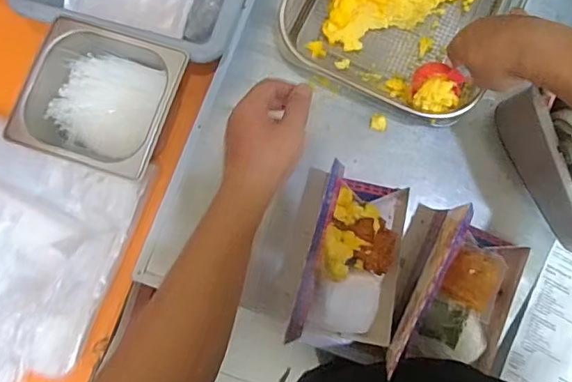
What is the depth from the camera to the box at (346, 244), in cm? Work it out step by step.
Edge pixels: (374, 184), (330, 351)
Physical size across the view ≈ 18.7 cm
Size in the image = √((374 - 330)² + (351 - 184)²) = 173 px
Focal length ≈ 510 px
Depth = focal length × physical size / size in the image = 510 × 18.7 / 173 = 55.1 cm
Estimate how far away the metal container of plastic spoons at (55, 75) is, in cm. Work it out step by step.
Edge pixels: (27, 74), (166, 119)
Physical size across the view ≈ 18.0 cm
Size in the image = √((166 - 27)² + (119 - 74)²) = 146 px
Depth = focal length × physical size / size in the image = 510 × 18.0 / 146 = 62.9 cm
